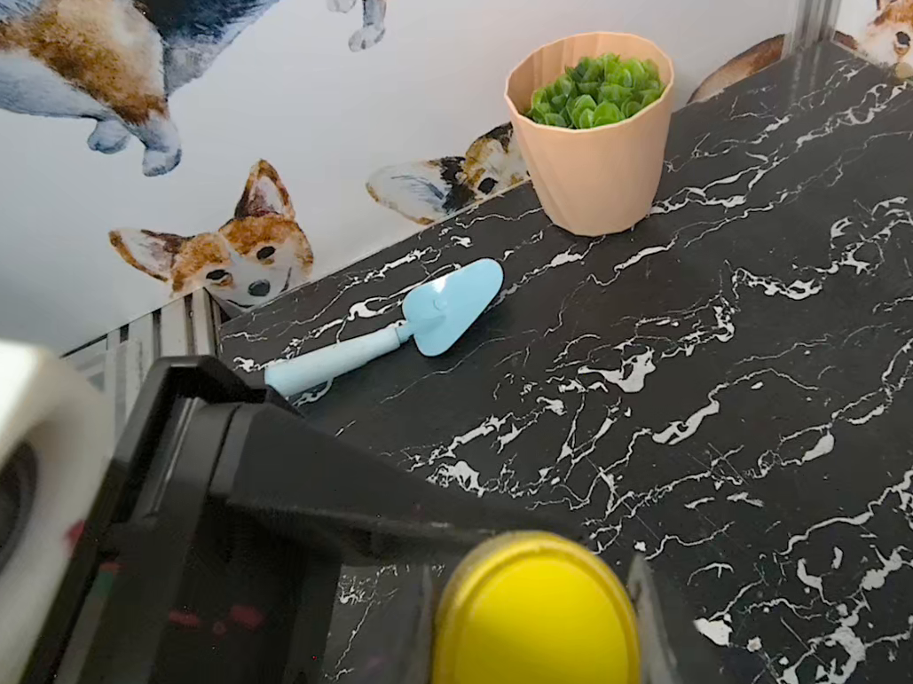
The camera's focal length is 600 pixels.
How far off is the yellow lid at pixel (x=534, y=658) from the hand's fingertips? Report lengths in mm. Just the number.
12

